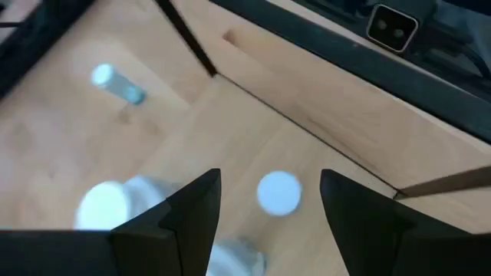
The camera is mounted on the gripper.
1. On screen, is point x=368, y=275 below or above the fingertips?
Point x=368, y=275 appears below the fingertips in the image.
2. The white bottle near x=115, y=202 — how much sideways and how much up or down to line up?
Move 9.1 centimeters left and 3.2 centimeters down.
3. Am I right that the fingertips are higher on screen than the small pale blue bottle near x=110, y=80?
No.
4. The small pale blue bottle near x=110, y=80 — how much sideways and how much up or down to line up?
Move 16.6 centimeters left and 2.3 centimeters up.
